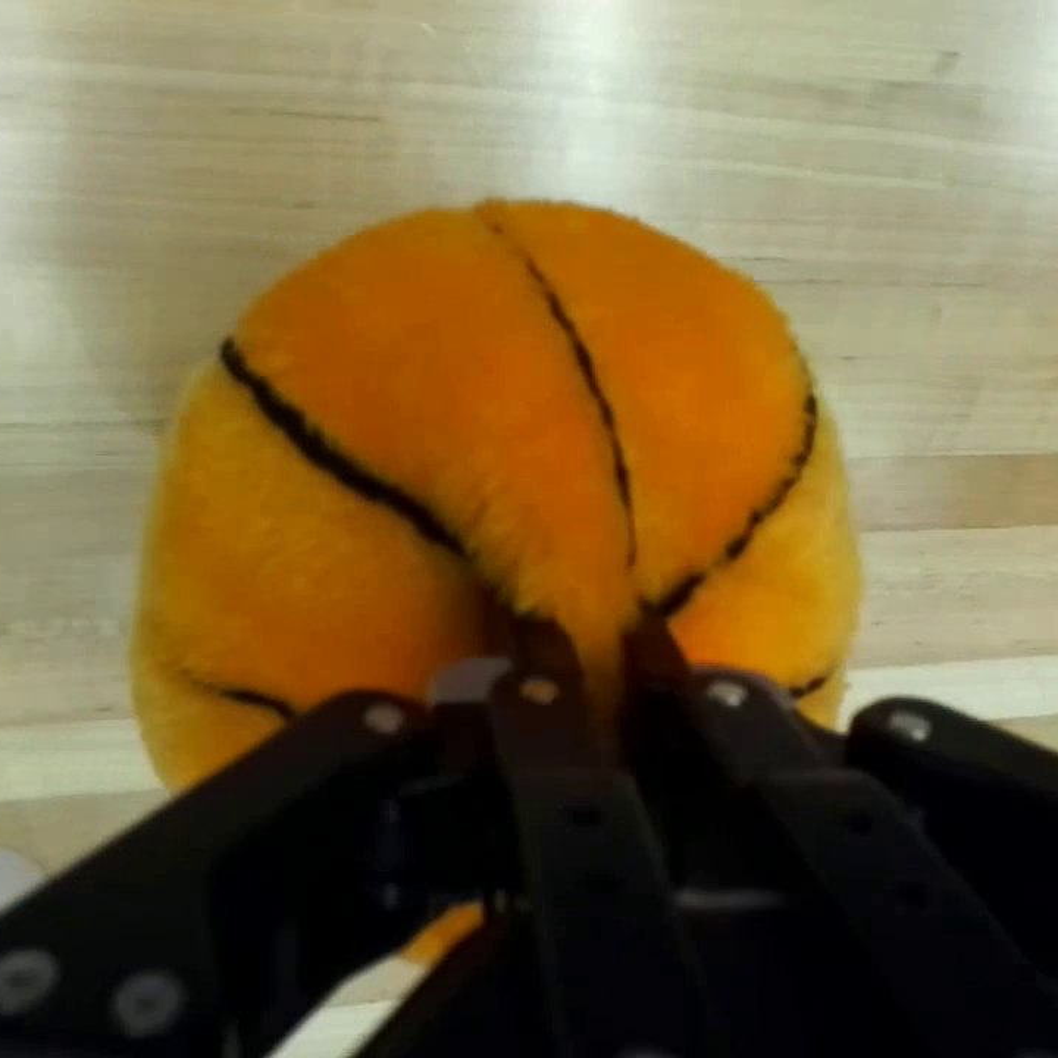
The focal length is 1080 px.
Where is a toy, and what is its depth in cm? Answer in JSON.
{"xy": [504, 423], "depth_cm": 15.1}
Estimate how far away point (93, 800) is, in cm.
32.0
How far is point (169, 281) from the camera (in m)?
0.257
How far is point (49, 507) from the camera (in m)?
0.276
